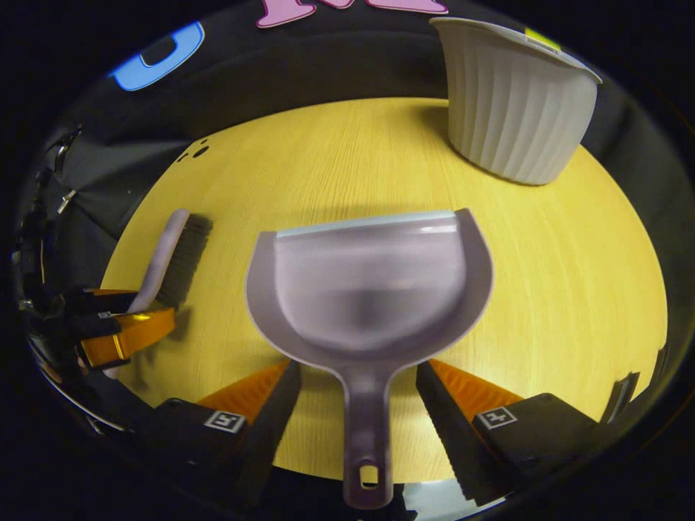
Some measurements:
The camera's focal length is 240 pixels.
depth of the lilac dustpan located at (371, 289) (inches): 6.9
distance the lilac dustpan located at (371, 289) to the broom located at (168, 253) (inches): 9.0
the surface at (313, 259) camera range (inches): 7.5
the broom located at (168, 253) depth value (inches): 8.1
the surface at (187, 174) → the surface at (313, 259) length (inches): 16.6
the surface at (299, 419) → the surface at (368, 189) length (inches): 10.3
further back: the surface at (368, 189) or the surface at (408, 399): surface at (368, 189)
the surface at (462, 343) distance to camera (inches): 5.8
